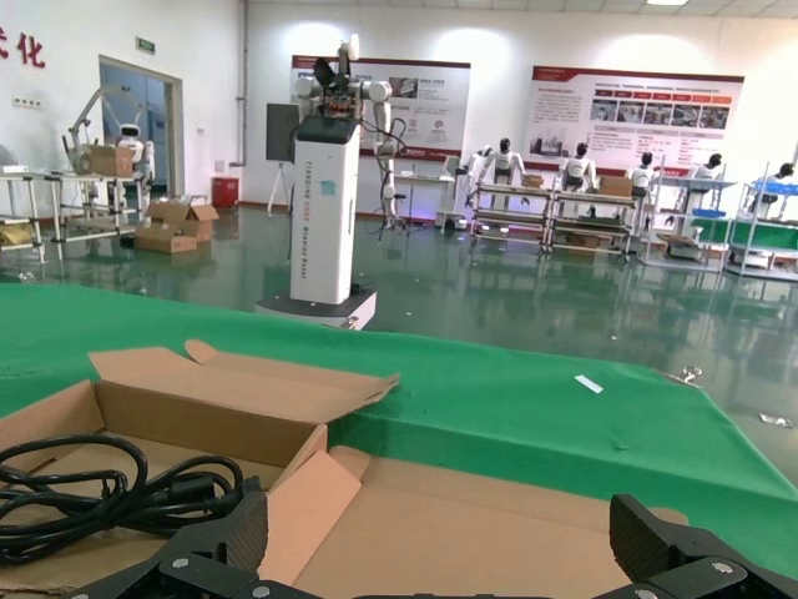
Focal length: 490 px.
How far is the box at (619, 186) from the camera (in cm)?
532.7
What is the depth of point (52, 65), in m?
4.517
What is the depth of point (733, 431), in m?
0.566
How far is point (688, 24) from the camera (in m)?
5.519
